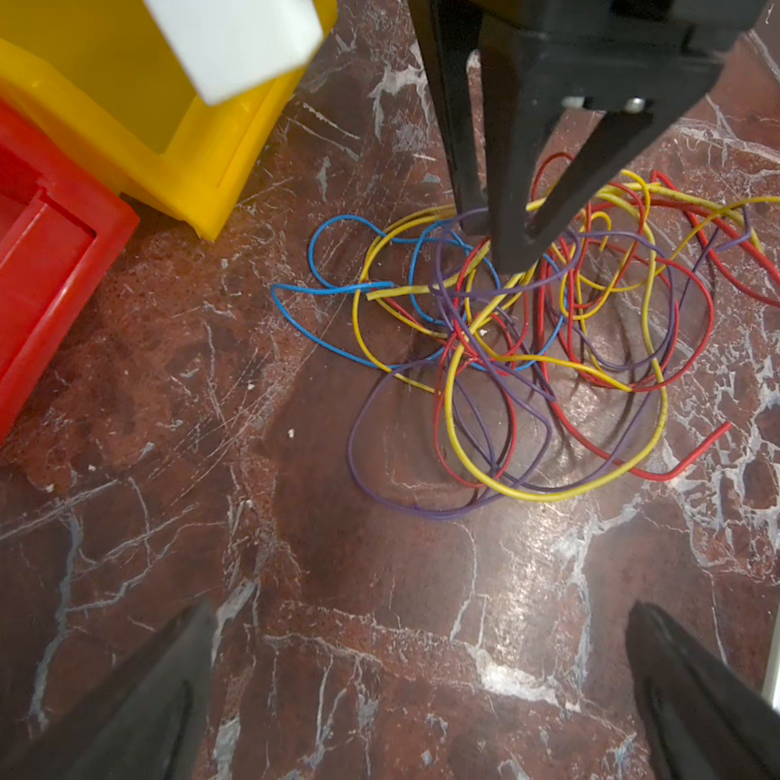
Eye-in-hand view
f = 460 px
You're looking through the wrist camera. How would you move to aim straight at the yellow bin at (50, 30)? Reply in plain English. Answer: In the wrist camera view, aligning the jaws with the yellow bin takes a move of 168 mm left and 123 mm up.
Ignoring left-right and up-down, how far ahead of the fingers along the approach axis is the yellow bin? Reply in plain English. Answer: Measured along the approach axis, the fingertips are short of the yellow bin by 190 mm.
